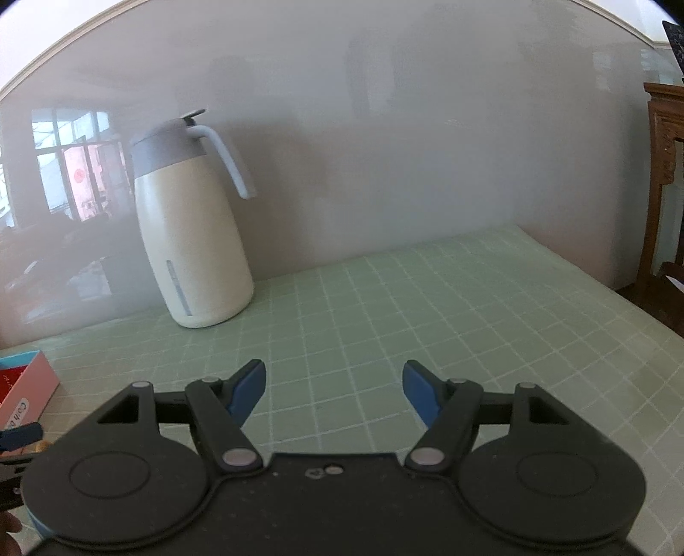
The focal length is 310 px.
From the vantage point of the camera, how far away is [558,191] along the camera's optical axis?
522 mm

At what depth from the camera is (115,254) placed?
1.514ft

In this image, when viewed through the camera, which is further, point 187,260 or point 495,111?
point 495,111

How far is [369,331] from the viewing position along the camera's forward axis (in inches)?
13.25

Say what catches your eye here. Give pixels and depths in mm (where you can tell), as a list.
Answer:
- wooden chair (664, 179)
- jug (192, 243): 353 mm

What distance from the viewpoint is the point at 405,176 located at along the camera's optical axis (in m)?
0.479

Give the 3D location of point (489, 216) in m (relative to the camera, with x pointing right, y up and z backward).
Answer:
(0.280, 0.137, -0.525)

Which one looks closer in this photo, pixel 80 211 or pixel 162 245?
pixel 162 245

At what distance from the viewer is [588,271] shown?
617 mm

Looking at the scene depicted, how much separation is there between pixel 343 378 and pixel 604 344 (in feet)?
0.865

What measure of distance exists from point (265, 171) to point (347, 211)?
142 millimetres

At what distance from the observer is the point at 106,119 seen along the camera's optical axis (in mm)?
364

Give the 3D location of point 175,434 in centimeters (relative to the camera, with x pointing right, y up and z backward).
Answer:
(-13.8, -12.3, -23.2)

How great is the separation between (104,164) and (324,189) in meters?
0.377

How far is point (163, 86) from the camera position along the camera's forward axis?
36.3 centimetres

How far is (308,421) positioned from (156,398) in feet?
0.593

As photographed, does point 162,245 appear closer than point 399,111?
Yes

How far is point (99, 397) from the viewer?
29.4 centimetres
